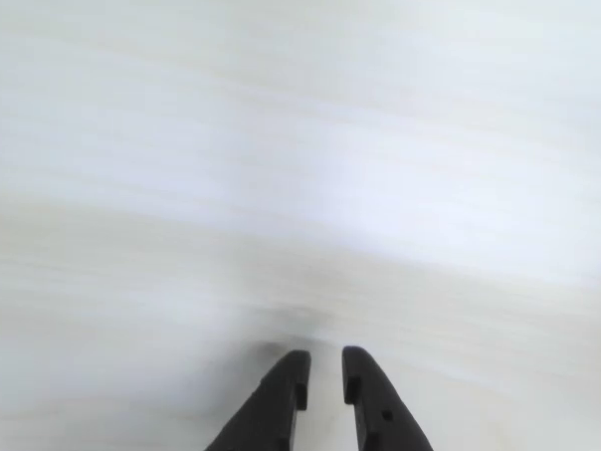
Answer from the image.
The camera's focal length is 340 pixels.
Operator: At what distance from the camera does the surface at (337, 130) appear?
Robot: 13.5 cm
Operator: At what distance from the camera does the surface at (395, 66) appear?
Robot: 14.1 cm
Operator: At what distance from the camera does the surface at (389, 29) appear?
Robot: 14.2 cm
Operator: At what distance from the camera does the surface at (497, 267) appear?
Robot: 13.8 cm
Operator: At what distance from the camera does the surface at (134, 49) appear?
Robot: 13.0 cm
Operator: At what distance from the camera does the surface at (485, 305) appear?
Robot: 13.6 cm
